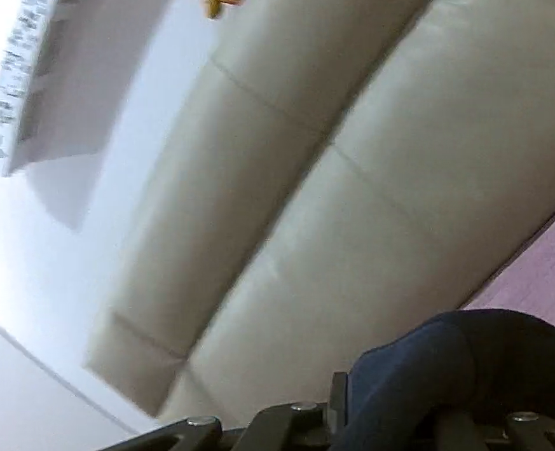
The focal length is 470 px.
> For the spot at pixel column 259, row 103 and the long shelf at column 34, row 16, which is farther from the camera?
the long shelf at column 34, row 16
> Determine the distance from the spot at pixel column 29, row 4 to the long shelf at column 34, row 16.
3.9cm
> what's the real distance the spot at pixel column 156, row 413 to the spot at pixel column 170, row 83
84.6cm
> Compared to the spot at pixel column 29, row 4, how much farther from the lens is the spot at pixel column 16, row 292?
55.5cm
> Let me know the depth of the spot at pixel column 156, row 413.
119.9cm
